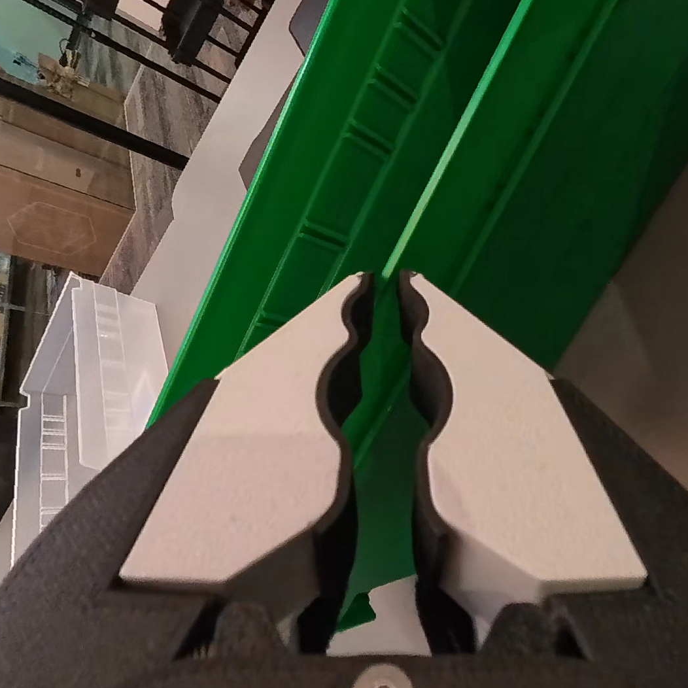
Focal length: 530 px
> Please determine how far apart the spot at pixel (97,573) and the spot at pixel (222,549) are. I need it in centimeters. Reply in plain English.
The spot at pixel (222,549) lies at a distance from the spot at pixel (97,573) of about 1.5 cm.
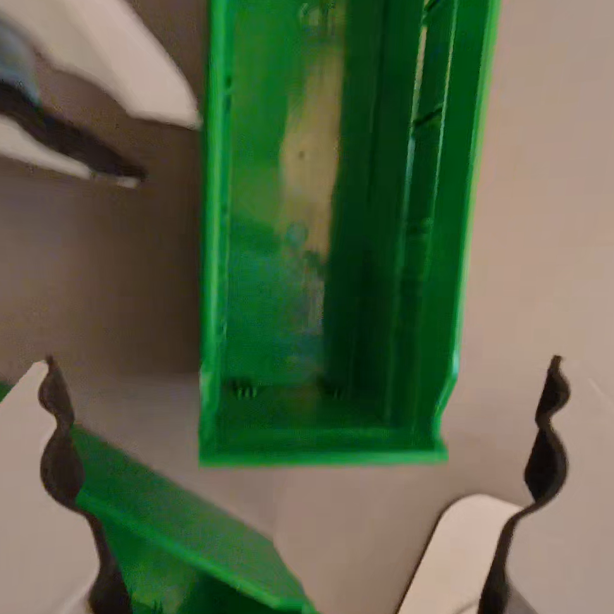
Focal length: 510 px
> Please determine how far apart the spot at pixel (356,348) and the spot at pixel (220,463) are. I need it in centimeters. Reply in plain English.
The spot at pixel (220,463) lies at a distance from the spot at pixel (356,348) of about 13.5 cm.
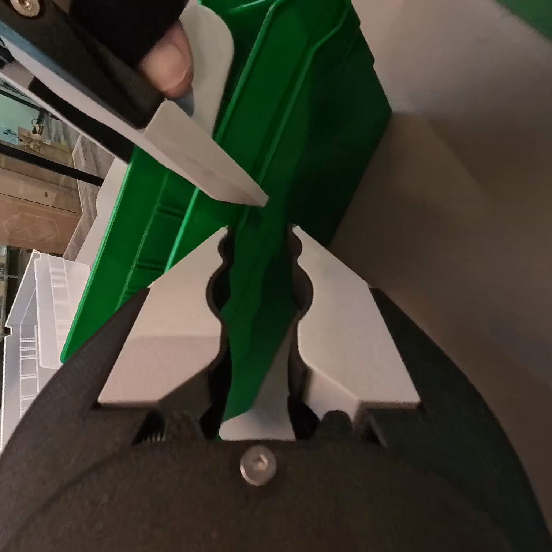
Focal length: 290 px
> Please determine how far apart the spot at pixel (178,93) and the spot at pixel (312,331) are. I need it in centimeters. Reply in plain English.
The spot at pixel (312,331) lies at a distance from the spot at pixel (178,93) of about 9.5 cm.
